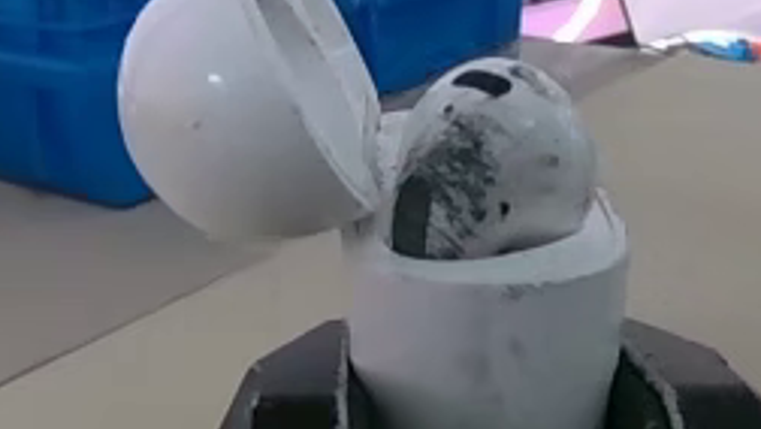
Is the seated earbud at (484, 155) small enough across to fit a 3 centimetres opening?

yes

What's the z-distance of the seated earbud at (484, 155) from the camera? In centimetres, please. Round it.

8 centimetres

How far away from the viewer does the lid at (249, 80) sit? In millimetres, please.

73 millimetres

